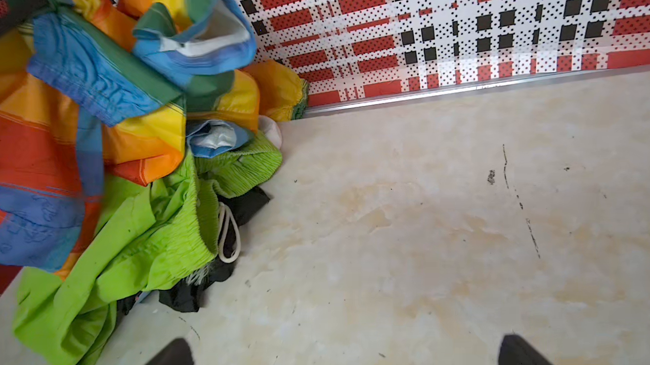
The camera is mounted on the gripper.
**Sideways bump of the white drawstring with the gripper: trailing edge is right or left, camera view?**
Right

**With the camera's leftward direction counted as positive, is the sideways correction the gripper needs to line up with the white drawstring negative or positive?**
Positive

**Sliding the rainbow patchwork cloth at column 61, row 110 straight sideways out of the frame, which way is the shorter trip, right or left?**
Left

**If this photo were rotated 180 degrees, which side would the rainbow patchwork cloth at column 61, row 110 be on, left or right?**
Right

